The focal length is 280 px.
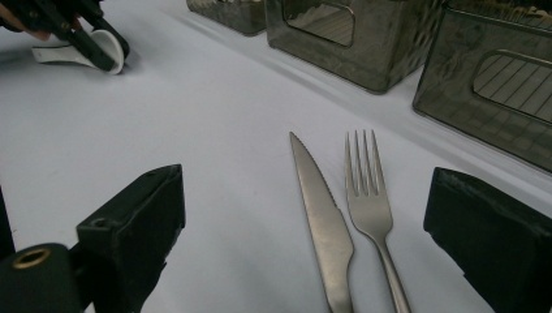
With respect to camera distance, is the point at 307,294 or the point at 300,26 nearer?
the point at 307,294

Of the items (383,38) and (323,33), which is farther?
(323,33)

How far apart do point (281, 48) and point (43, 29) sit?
0.22 meters

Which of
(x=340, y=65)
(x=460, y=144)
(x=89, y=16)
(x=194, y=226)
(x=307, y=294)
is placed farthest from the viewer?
(x=89, y=16)

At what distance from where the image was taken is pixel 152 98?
26.5cm

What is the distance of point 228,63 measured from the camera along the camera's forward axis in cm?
29.6

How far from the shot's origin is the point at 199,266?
0.15 m

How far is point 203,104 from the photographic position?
25.0 cm

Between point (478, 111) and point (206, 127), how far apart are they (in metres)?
0.20

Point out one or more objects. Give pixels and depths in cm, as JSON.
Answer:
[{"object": "knife", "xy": [322, 222], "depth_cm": 16.2}]

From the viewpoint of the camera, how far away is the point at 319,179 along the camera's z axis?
0.597 ft

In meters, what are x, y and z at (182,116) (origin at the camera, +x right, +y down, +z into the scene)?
(-0.079, -0.034, 0.242)

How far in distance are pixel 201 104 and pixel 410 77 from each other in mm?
187

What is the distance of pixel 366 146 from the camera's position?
198 mm

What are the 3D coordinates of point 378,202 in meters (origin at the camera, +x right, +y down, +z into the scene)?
(0.060, 0.027, 0.167)

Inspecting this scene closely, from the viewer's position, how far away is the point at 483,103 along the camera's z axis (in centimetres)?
17.9

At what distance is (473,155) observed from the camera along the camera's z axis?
7.26 inches

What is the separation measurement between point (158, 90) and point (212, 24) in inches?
5.84
